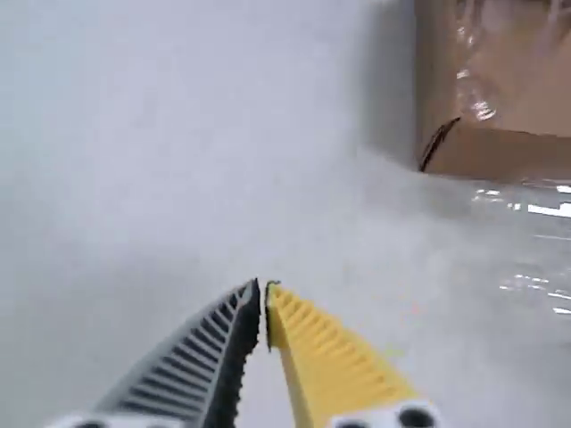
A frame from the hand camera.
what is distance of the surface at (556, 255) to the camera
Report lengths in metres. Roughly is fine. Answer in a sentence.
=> The distance between the lens and the surface at (556, 255) is 0.22 m.
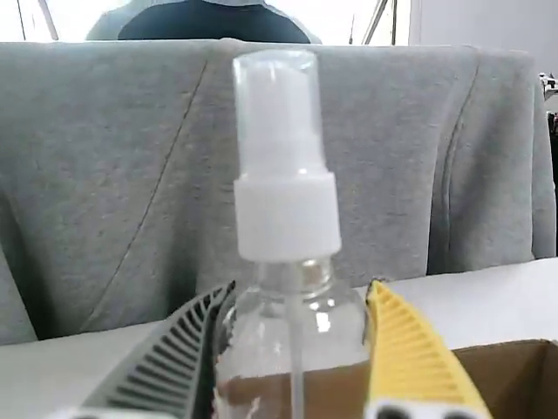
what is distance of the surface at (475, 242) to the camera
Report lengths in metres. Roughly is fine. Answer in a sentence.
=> The distance between the lens and the surface at (475, 242) is 0.40 m.
